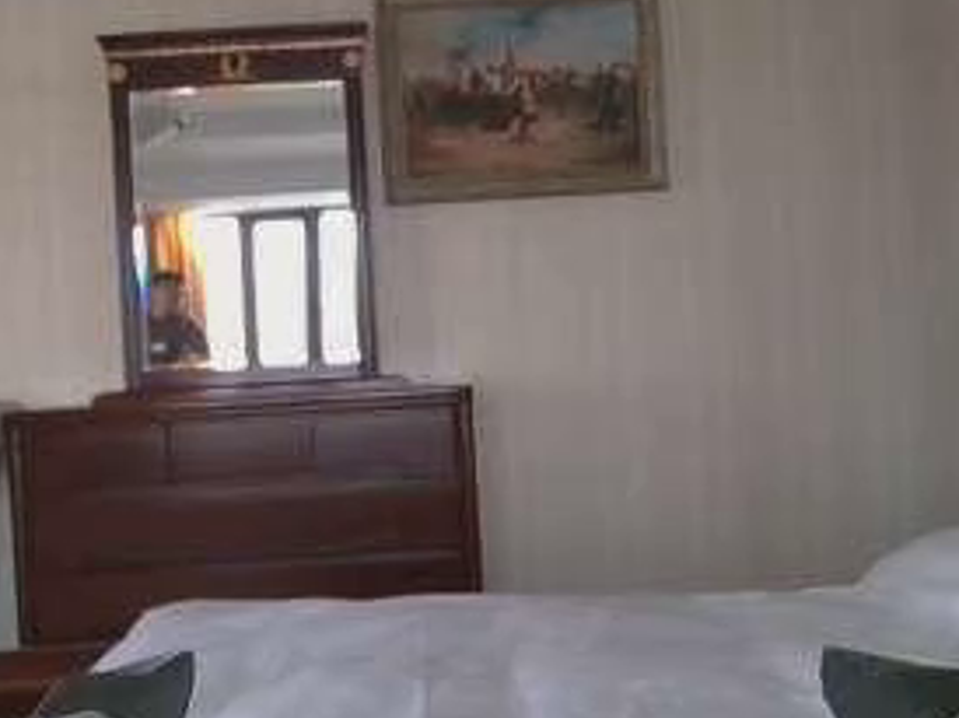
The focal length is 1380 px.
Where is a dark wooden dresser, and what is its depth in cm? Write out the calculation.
Pixel: (264, 492)
Opposite edges: (16, 527), (473, 488)
Size in pixels = √((473 − 16)² + (527 − 488)²) = 459 px
Physical size ≈ 112.9 cm
Distance = focal length × physical size / size in pixels = 1380 × 112.9 / 459 = 339.4 cm
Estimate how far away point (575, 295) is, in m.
3.91
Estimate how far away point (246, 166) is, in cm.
382.4
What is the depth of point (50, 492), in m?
3.39
